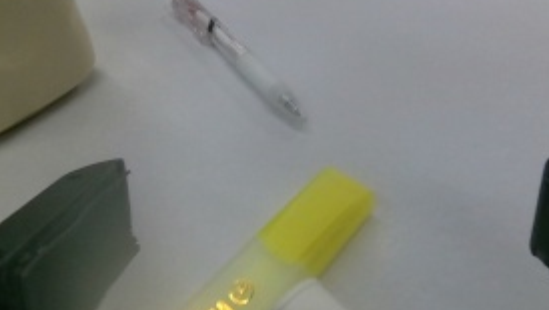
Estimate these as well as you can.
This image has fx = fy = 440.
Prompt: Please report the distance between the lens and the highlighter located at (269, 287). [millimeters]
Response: approx. 129 mm

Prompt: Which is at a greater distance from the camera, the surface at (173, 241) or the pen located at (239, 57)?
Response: the pen located at (239, 57)

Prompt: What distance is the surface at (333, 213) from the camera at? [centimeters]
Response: approx. 14.6 cm

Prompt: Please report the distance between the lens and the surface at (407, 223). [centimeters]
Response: approx. 15.7 cm

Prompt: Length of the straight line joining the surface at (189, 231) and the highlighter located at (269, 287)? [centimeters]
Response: approx. 4.5 cm

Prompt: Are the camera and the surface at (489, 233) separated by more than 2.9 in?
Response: yes

